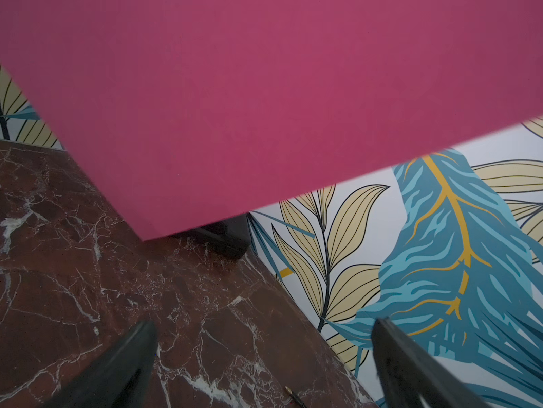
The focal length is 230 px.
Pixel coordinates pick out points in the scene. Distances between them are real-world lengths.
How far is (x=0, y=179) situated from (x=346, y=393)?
71.6cm

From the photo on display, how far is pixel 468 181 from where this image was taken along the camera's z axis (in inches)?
17.83

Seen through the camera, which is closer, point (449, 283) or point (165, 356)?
point (165, 356)

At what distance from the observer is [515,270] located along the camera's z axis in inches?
16.38

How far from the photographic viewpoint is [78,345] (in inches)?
10.47

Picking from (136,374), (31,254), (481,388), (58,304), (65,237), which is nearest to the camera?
(136,374)

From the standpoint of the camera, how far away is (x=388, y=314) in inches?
20.06

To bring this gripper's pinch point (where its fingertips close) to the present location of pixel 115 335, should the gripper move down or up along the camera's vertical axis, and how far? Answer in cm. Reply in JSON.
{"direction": "down", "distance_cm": 11.2}

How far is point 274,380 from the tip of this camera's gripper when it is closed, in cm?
36.6

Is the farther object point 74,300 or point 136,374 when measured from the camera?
point 74,300

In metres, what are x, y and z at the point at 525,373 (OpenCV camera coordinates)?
(0.427, 0.265, 0.406)

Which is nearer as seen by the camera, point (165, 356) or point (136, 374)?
point (136, 374)

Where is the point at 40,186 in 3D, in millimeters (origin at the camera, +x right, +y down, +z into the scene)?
(-419, -29, 396)

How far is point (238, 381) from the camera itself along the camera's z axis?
13.68 inches

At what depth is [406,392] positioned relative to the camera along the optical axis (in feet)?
0.263

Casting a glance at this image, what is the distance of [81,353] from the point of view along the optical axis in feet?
0.862

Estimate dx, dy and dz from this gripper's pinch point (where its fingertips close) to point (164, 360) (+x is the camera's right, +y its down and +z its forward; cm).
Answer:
(-14.4, 15.0, 21.3)

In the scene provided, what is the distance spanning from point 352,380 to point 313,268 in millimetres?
227

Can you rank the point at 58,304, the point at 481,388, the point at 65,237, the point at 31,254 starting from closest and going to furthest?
1. the point at 58,304
2. the point at 31,254
3. the point at 65,237
4. the point at 481,388

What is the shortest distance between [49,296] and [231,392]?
27.2cm

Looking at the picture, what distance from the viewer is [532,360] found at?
1.320 ft

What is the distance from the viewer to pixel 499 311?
0.424 meters

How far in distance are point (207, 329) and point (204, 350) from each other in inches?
1.33

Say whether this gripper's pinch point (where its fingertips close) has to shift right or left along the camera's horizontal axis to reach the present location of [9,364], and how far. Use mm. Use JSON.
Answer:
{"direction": "left", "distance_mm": 262}

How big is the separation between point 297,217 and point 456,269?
34.1cm

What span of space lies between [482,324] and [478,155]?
0.952ft

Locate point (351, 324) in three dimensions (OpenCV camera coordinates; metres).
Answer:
(0.184, 0.262, 0.546)
